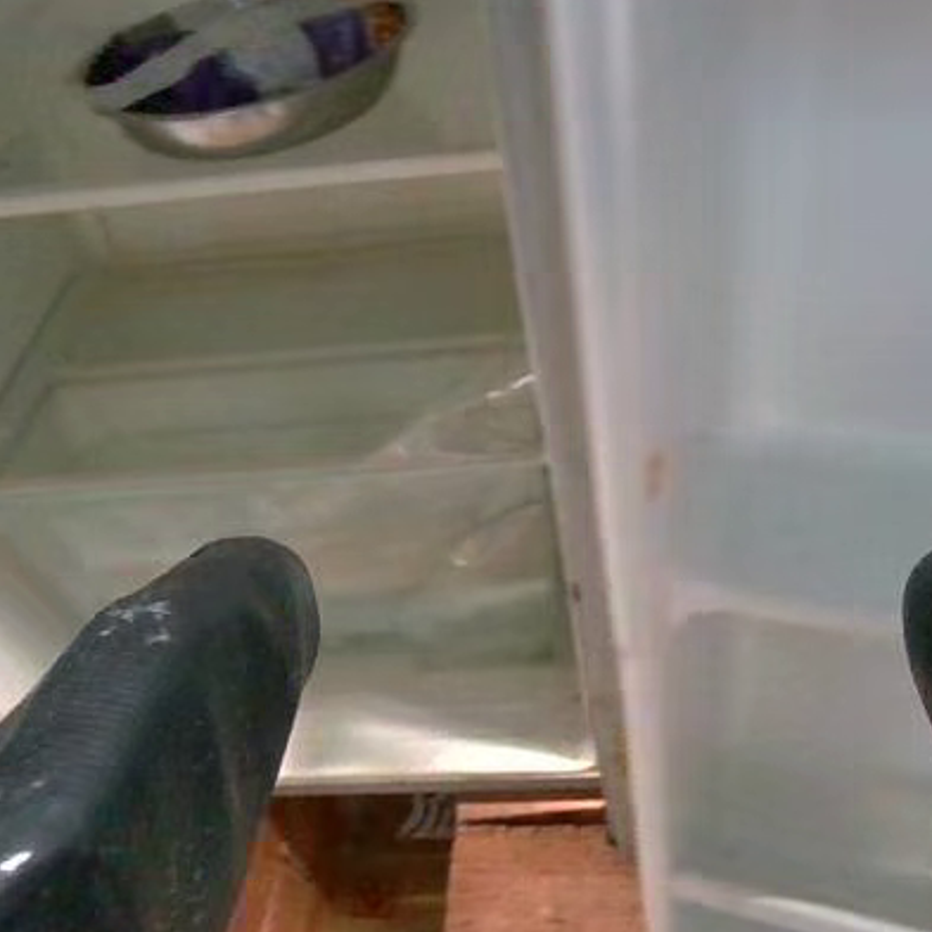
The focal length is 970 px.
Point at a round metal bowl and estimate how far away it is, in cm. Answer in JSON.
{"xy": [278, 122], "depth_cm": 43.3}
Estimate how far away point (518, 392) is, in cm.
57.9
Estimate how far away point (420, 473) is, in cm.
57.3
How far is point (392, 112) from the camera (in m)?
0.452
